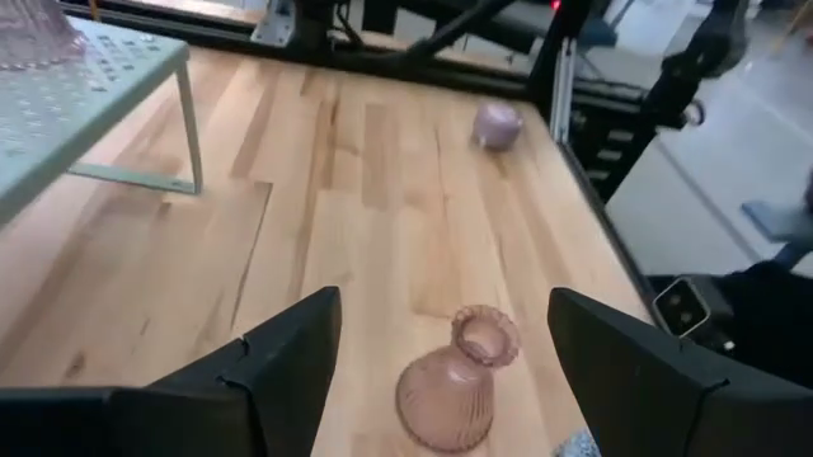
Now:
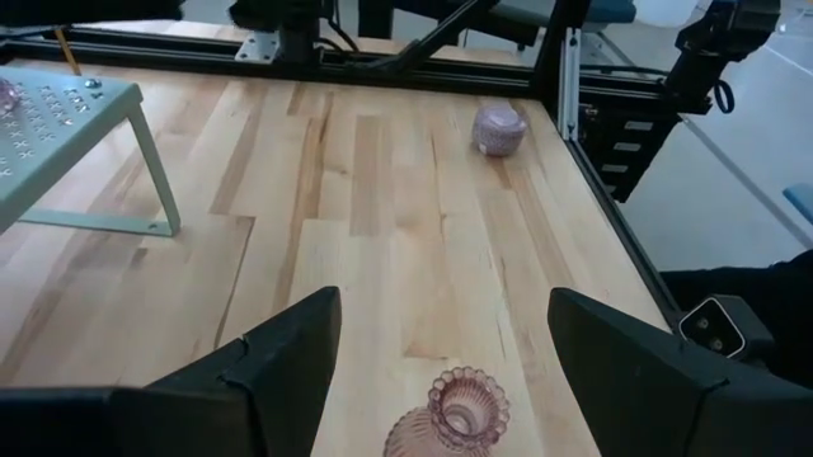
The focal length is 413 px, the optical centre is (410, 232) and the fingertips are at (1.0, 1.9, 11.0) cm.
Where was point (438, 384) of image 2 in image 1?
[460, 316]
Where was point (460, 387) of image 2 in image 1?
[478, 320]
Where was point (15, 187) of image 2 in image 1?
[86, 122]
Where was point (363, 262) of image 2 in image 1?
[374, 232]
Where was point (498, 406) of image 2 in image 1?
[511, 337]
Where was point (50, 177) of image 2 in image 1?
[115, 115]
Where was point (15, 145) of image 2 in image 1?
[87, 82]
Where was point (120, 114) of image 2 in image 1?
[170, 69]
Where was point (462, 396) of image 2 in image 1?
[479, 328]
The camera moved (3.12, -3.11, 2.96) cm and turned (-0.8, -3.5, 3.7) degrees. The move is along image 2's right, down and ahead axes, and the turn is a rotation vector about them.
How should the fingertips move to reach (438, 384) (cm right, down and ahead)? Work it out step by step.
In image 1: (460, 316)
Lens distortion: small
With the camera's turn undone = (460, 316) rotated by (0.8, 3.5, -3.7) degrees = (491, 307)
Parallax in y = 307 − 384 = -77 px
Pixels from centre = 307 − 232 = 75 px
Depth = (focal length × move down − pixels from centre × move ahead) / parallax = (413 × (-3.11) − 75 × 2.96) / (-77) = (-1284.43 − 222) / (-77) = -1506.43 / (-77) = 19.6 cm
Right of the camera = (x − centre x) × depth / focal length = (438 − 410) × 19.6 / 413 = 1.3 cm
Down from the camera = (y − centre y) × depth / focal length = (384 − 232) × 19.6 / 413 = 7.2 cm
Offset = (right, down, depth) − fingertips = (1.3, 7.2, 19.6) − (1.0, 1.9, 11.0) = (0.3, 5.3, 8.6) cm
Between the fingers? no
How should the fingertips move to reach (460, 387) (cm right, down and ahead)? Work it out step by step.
In image 1: (478, 320)
Lens distortion: small
With the camera's turn undone = (478, 320) rotated by (0.8, 3.5, -3.7) degrees = (509, 310)
Parallax in y = 310 − 387 = -77 px
Pixels from centre = 310 − 232 = 78 px
Depth = (focal length × move down − pixels from centre × move ahead) / parallax = (413 × (-3.11) − 78 × 2.96) / (-77) = (-1284.43 − 230.88) / (-77) = -1515.31 / (-77) = 19.7 cm
Right of the camera = (x − centre x) × depth / focal length = (460 − 410) × 19.7 / 413 = 2.4 cm
Down from the camera = (y − centre y) × depth / focal length = (387 − 232) × 19.7 / 413 = 7.4 cm
Offset = (right, down, depth) − fingertips = (2.4, 7.4, 19.7) − (1.0, 1.9, 11.0) = (1.4, 5.5, 8.7) cm
Between the fingers? no
